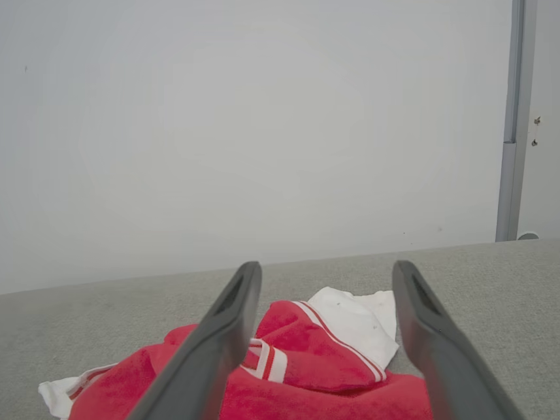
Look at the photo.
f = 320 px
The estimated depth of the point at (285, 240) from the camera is 60.4 cm.
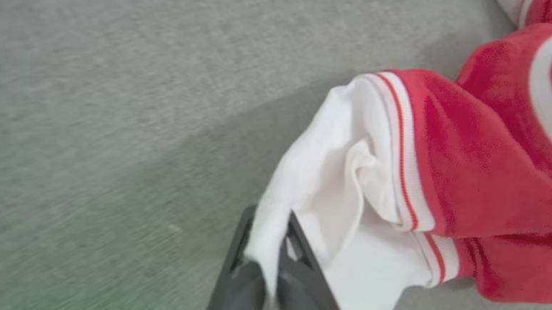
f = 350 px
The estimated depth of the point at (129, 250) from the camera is 12.5 cm.
